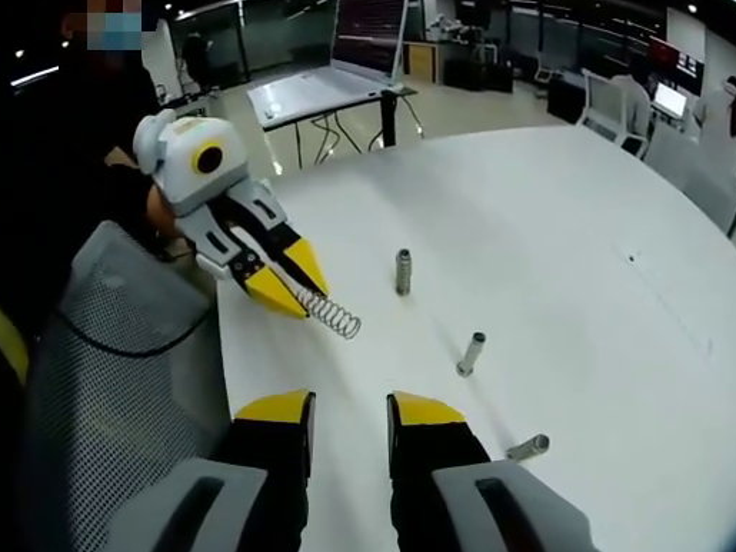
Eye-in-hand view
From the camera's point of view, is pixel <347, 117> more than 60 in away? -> yes
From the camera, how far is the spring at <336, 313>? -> 21.4 cm
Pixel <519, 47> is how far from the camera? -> 381.5 cm
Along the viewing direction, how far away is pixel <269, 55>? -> 438.5 cm
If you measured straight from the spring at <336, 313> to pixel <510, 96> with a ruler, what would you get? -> 552.2 cm
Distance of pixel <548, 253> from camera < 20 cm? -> no
